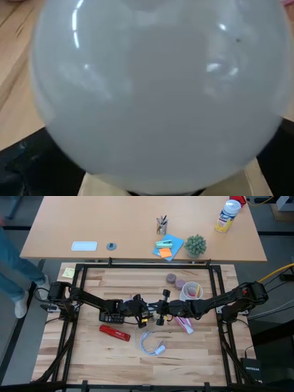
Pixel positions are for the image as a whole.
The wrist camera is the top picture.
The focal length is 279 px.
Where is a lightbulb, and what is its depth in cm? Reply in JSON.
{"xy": [160, 61], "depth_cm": 6.0}
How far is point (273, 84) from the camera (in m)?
0.066
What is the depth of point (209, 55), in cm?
6.0
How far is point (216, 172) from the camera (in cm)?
6.9
